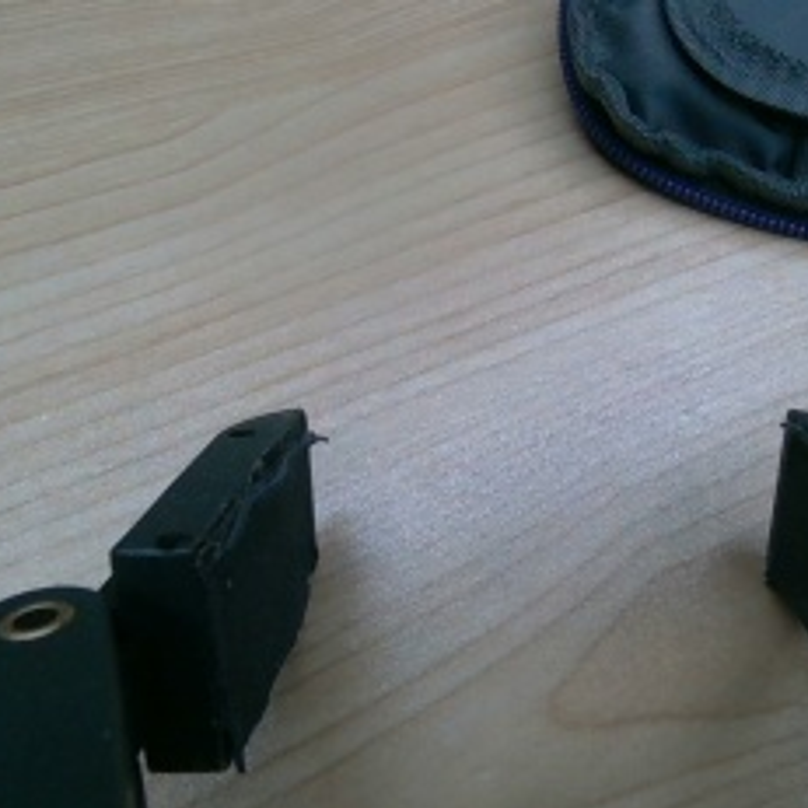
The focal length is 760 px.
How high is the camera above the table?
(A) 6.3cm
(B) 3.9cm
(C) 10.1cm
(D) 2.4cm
(C)
